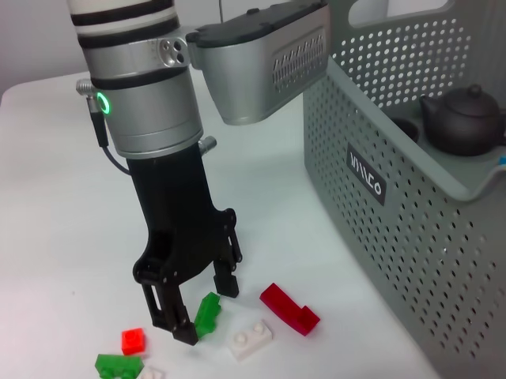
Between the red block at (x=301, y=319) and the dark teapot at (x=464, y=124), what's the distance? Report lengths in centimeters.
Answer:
Just about 27 centimeters.
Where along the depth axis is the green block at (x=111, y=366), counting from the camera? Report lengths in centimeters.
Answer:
That's 35 centimeters.
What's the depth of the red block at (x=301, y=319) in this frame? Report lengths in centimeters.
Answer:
Its depth is about 37 centimeters.
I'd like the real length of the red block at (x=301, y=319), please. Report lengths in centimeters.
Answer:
Around 5 centimeters, longest side.
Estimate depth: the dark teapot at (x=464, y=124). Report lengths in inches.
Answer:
Its depth is about 19 inches.
